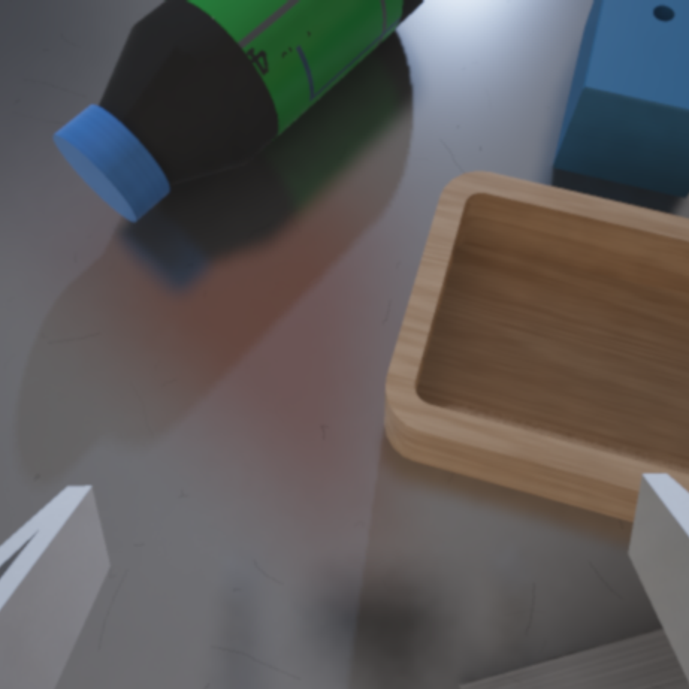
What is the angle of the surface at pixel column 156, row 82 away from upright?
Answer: about 63°
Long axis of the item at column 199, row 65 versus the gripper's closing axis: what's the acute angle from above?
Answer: about 49°
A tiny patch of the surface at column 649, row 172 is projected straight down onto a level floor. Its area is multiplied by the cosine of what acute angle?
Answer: about 90°
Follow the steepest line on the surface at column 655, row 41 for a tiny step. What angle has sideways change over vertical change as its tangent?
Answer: about 90°
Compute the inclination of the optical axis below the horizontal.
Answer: about 68°
